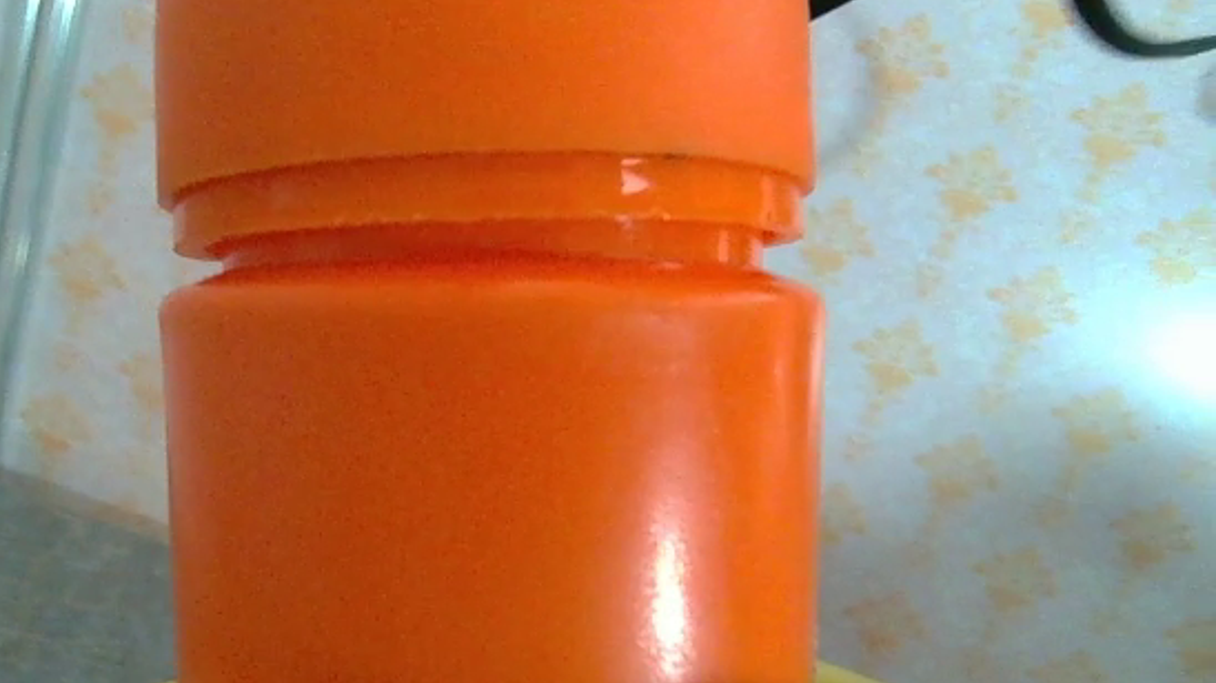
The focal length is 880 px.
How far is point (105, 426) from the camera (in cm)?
66.8
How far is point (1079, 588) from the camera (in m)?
0.618
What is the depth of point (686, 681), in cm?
5.4
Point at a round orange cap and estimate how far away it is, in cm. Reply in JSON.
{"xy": [529, 14], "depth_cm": 4.8}
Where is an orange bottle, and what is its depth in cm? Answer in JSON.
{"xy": [489, 136], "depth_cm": 4.9}
